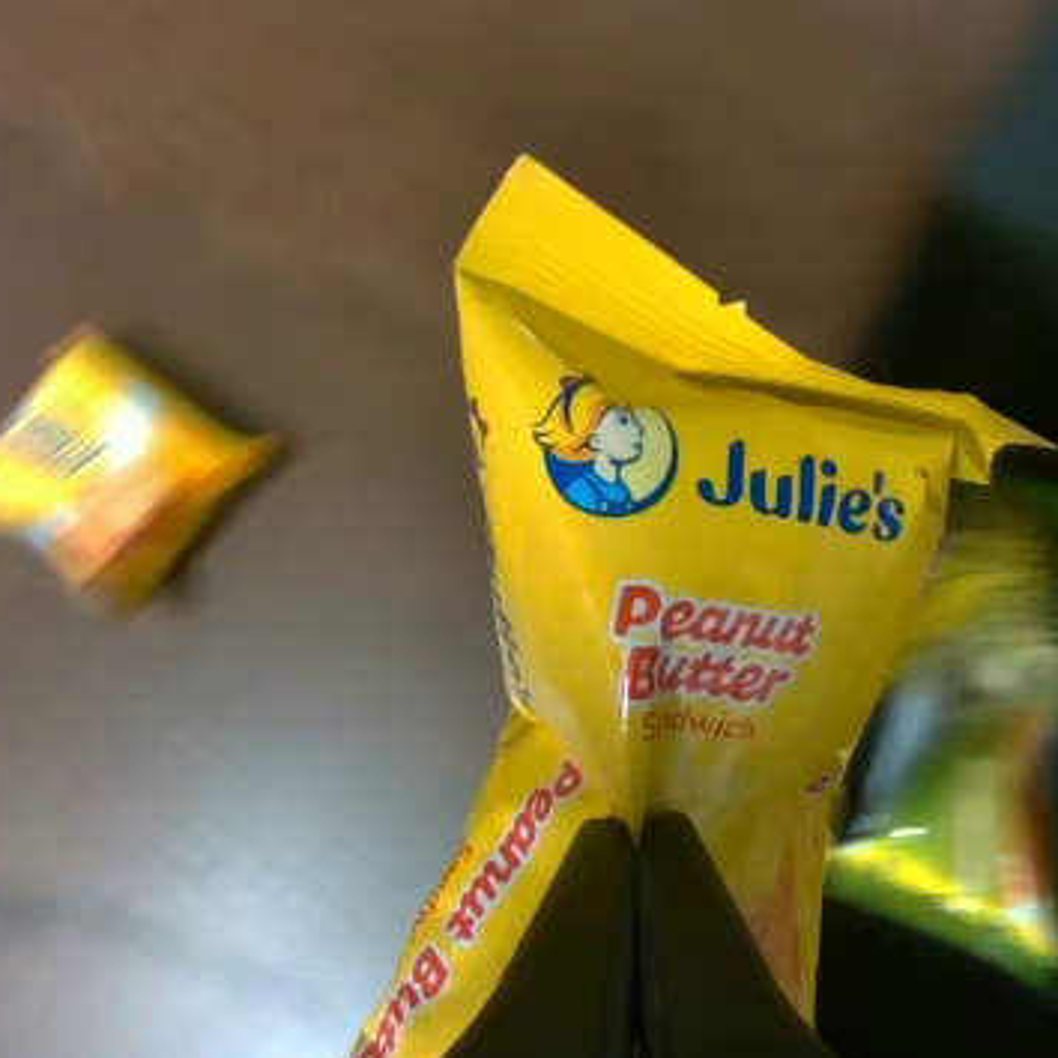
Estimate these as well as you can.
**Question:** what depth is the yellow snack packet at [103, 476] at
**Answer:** Maybe 26.3 cm.

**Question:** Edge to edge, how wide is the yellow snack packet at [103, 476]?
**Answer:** I'd put it at 6.1 cm.

